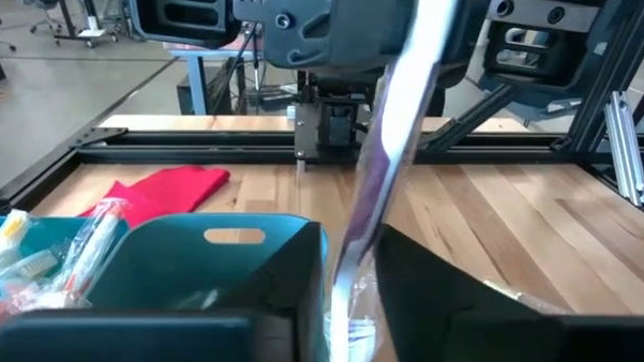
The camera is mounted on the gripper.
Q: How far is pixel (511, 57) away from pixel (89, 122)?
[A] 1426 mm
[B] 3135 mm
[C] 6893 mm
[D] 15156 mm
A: B
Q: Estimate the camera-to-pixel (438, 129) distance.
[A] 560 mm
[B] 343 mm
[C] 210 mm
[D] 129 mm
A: A
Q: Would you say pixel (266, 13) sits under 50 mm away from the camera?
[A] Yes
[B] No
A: B
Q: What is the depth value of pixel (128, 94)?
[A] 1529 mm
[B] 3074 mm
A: B
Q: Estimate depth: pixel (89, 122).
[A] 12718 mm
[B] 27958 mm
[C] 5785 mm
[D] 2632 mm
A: D
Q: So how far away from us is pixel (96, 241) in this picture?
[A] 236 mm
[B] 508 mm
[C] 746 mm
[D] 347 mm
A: A
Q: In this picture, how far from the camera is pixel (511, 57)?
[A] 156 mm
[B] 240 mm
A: A
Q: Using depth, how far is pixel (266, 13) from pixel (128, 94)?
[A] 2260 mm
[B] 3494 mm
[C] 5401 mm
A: B
